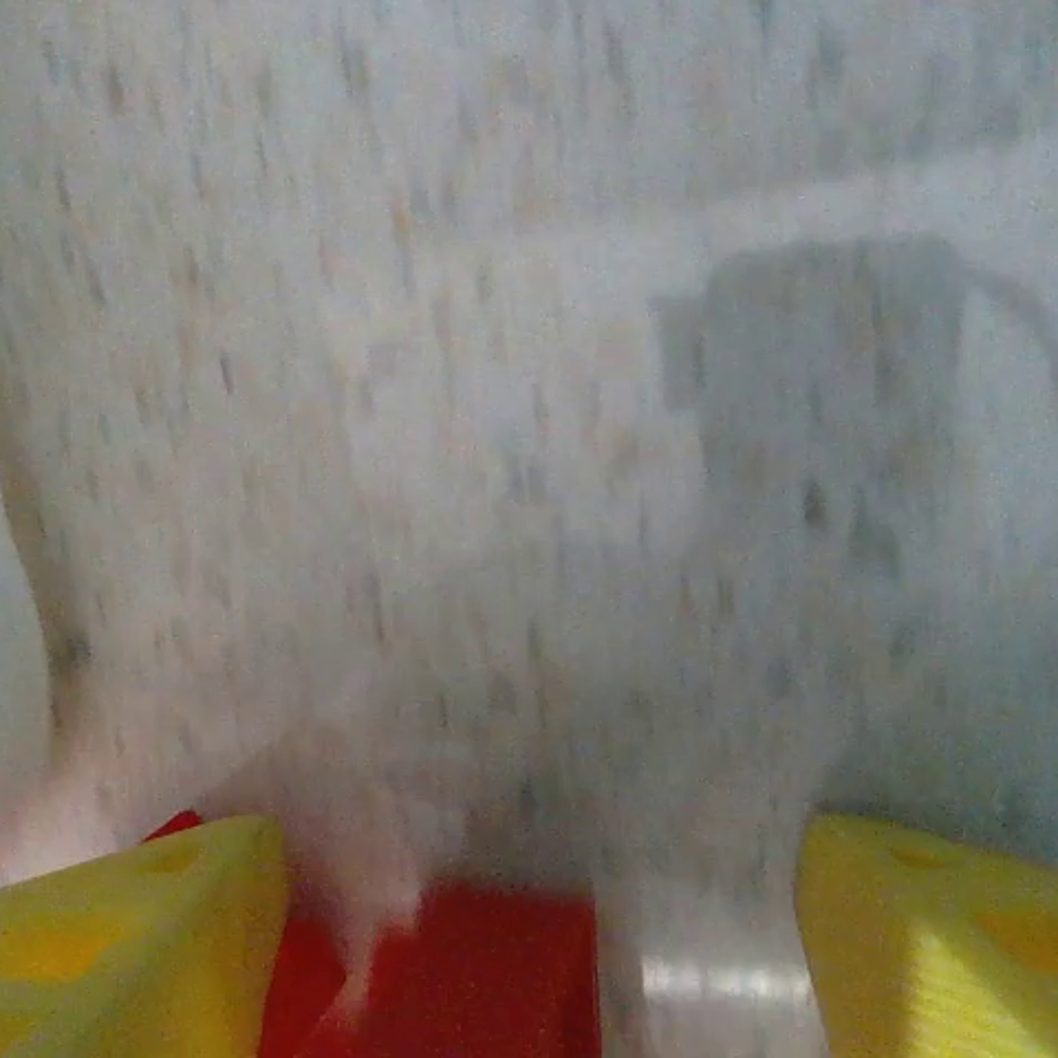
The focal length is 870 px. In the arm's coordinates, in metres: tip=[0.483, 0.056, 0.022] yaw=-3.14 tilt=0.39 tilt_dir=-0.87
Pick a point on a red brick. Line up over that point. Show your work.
Red brick: pixel (479, 970)
Where the gripper would land: (557, 820)
Offset right in the image: about -0.006 m
Offset up in the image: about -0.011 m
Image right, in the arm's axes = (cos(yaw), sin(yaw)) = (cos(-3.14), sin(-3.14)) = (-1.000, -0.002)
Image up, in the arm's axes = (-sin(yaw), cos(yaw)) = (0.002, -1.000)
Move = offset right * image right + offset up * image up = -0.006 * (-1.000, -0.002) + (-0.011) * (0.002, -1.000) = (0.006, 0.011) m
New position = tip + move = (0.483, 0.056) + (0.006, 0.011) = (0.489, 0.067) m
Distance to move = sqrt(0.006^2 + 0.011^2) = 0.013 m
Lined up to begin with (within 0.02 m)? 0.013 < 0.02, so yes
